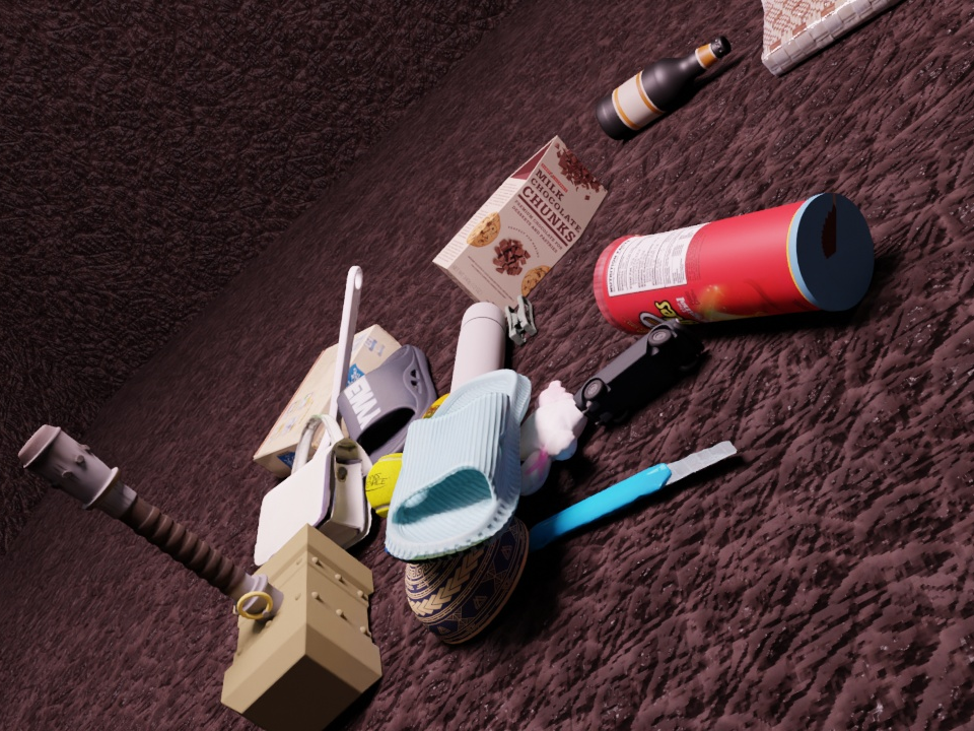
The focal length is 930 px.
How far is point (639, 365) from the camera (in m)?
0.73
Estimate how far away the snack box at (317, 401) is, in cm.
129.1
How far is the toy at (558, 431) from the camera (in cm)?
79.8
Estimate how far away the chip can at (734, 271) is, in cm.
72.2
